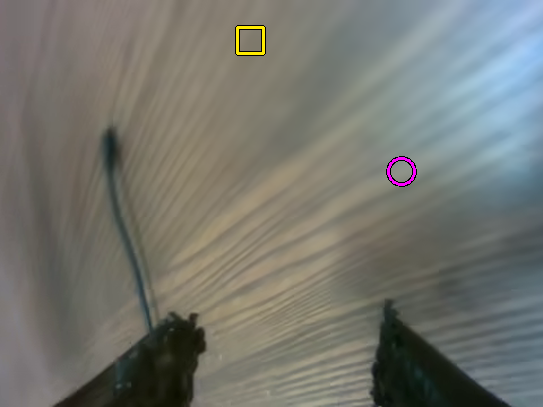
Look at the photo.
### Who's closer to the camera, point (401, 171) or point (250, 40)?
point (401, 171)

